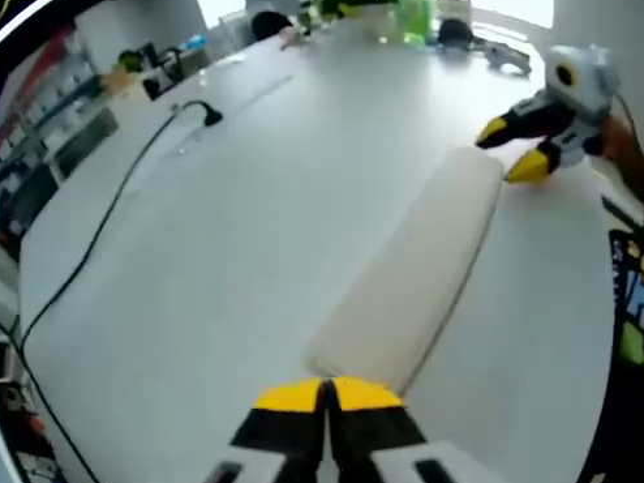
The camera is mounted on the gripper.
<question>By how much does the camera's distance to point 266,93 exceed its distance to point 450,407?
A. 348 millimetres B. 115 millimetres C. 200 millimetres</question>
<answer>A.</answer>
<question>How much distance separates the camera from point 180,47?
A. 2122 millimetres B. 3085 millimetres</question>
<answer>A.</answer>
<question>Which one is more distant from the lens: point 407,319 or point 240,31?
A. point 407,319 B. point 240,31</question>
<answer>B.</answer>
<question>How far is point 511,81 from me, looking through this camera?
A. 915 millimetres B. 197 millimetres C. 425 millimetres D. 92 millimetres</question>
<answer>C.</answer>
